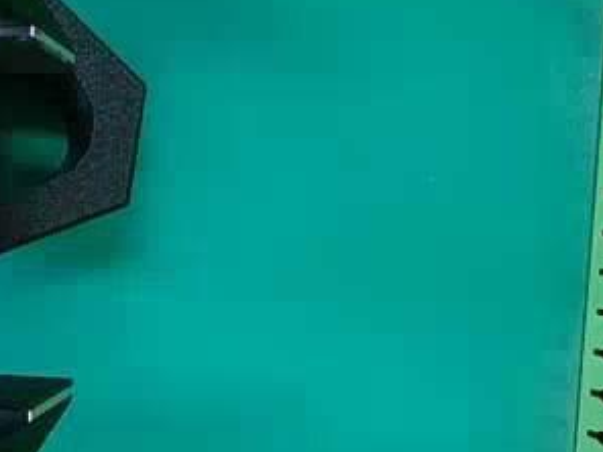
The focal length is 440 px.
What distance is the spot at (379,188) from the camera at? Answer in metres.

The depth is 0.468 metres.

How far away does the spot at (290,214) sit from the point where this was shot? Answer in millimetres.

431 millimetres.

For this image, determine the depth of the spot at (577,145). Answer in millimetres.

It's 572 millimetres away.

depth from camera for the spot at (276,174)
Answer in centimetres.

About 42.5 centimetres from the camera.

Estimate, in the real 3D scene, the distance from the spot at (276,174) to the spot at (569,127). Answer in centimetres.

The distance is about 39.7 centimetres.

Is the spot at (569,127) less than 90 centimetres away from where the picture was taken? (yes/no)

yes

